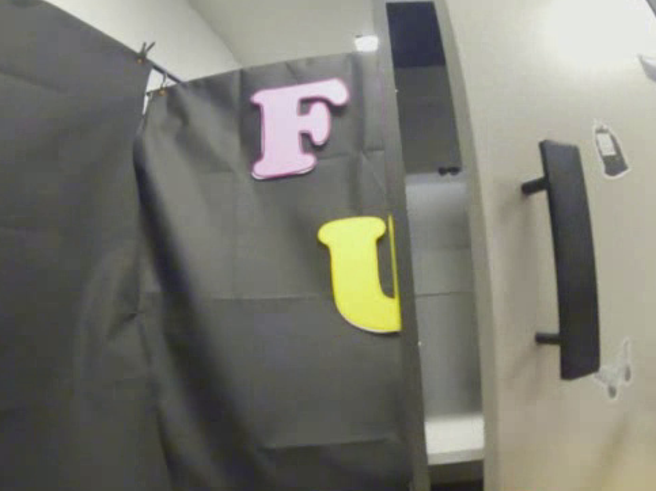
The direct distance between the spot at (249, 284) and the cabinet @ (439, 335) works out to 531 mm.
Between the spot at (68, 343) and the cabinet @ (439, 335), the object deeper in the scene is the spot at (68, 343).
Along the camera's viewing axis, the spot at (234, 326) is 998 mm out.
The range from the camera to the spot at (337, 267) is 1015 mm.
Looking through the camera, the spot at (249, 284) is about 1032 mm away.
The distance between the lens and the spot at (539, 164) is 239 mm.
